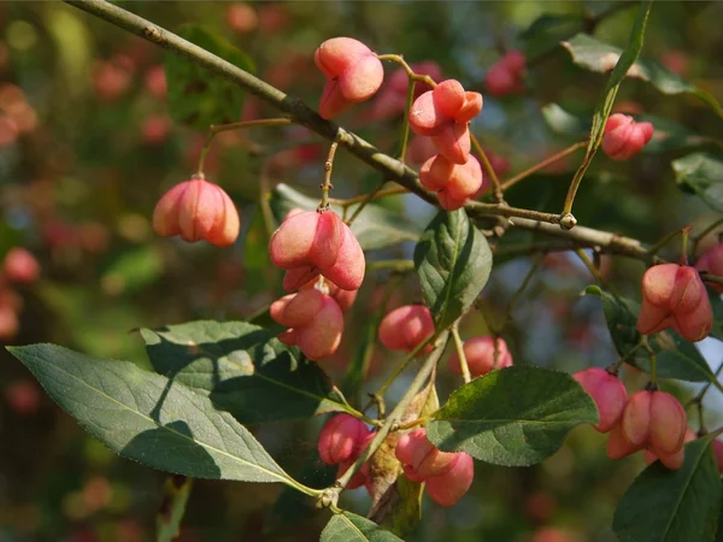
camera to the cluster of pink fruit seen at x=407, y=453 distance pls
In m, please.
0.187
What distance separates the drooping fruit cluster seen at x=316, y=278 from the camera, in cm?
20.0
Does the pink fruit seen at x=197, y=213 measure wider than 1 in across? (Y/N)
N
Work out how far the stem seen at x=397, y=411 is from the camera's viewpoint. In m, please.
0.194
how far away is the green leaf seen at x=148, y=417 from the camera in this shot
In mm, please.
188
